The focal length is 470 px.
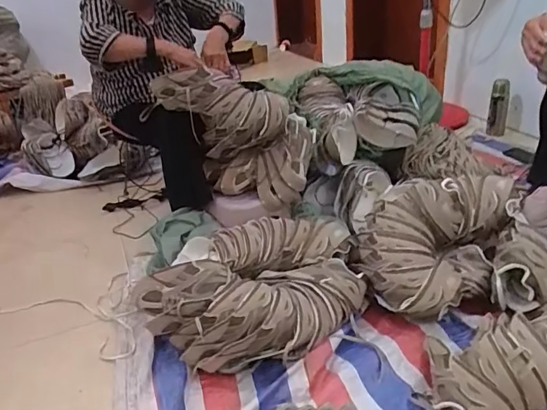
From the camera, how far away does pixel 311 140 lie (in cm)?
136.1

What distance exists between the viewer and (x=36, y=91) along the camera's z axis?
2.432m

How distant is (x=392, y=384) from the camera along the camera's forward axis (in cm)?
98.1

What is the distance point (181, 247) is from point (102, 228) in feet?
1.883

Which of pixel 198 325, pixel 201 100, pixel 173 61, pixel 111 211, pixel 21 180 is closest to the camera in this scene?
pixel 198 325

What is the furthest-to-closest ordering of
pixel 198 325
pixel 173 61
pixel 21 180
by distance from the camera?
1. pixel 21 180
2. pixel 173 61
3. pixel 198 325

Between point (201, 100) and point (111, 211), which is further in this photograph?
point (111, 211)

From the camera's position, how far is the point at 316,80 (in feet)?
5.650

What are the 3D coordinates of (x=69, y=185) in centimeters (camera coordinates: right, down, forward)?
(-88.8, -8.7, 199.0)

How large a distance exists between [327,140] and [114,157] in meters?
0.964

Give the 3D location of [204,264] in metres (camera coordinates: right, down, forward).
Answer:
(-0.157, 0.136, 1.063)

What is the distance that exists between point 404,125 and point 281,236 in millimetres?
512

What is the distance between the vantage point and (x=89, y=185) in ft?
6.433

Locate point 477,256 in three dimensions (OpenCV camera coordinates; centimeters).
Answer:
(49.5, 12.6, 118.9)

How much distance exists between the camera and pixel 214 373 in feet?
3.368

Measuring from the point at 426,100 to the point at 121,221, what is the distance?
125.4 cm

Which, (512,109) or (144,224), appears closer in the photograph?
(144,224)

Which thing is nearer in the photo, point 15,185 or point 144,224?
point 144,224

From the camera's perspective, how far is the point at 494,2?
200.7 centimetres

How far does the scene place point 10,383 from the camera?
1.145 meters

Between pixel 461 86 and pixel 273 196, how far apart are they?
1436 millimetres

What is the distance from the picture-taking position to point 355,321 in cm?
112.2

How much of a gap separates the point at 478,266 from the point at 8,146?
7.246ft
